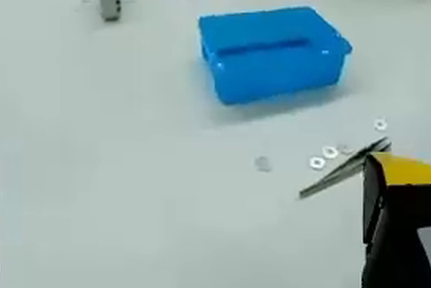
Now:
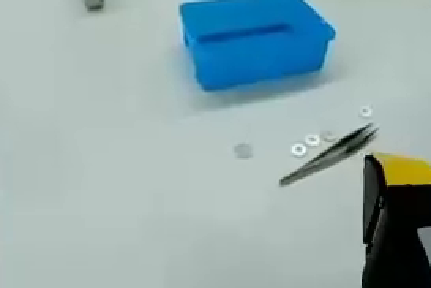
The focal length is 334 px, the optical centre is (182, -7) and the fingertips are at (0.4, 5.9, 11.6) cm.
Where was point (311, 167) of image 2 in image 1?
[330, 179]
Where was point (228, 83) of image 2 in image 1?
[247, 96]
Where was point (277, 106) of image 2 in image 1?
[295, 120]
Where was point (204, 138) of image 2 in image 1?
[220, 151]
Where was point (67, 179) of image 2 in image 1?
[81, 189]
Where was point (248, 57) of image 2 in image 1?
[267, 72]
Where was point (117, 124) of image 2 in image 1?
[135, 136]
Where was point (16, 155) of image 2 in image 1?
[26, 162]
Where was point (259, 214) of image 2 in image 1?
[273, 227]
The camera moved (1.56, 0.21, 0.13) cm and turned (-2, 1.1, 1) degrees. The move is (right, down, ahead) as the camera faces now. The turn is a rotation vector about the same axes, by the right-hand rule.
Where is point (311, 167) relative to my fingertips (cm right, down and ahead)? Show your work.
In image 1: (330, 179)
Lens distortion: too large to triangulate
Estimated depth ≈ 25.5 cm
Right of the camera ≈ 11.6 cm
Down from the camera ≈ 15.6 cm
From the fingertips = (right, down, depth) - fingertips = (11.6, 15.6, 25.5) - (0.4, 5.9, 11.6) = (11.2, 9.7, 13.9) cm
Between the fingers? no
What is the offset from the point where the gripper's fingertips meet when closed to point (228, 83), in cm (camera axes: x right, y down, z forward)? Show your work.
In image 1: (247, 96)
Lens distortion: too large to triangulate
Estimated depth ≈ 35.7 cm
Right of the camera ≈ 5.1 cm
Down from the camera ≈ 9.8 cm
From the fingertips = (right, down, depth) - fingertips = (5.1, 9.8, 35.7) - (0.4, 5.9, 11.6) = (4.7, 3.9, 24.1) cm
Between the fingers? no
